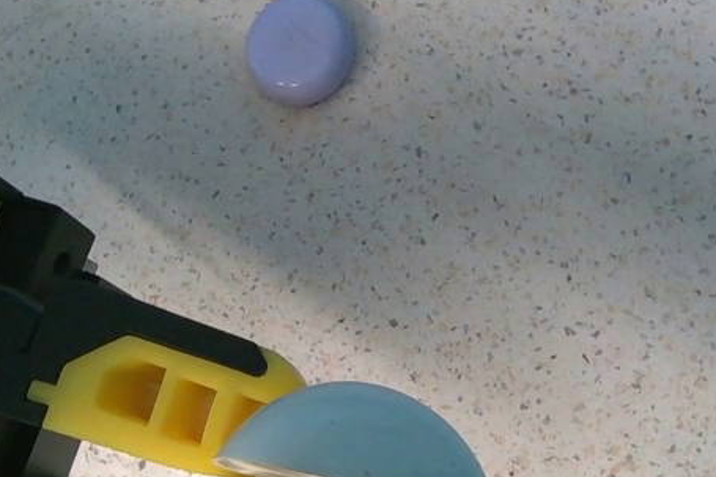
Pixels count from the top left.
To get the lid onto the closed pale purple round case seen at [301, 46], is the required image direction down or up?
Up
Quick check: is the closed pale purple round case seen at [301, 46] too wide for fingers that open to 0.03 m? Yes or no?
Yes
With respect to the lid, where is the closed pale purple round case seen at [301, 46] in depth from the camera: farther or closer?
Farther
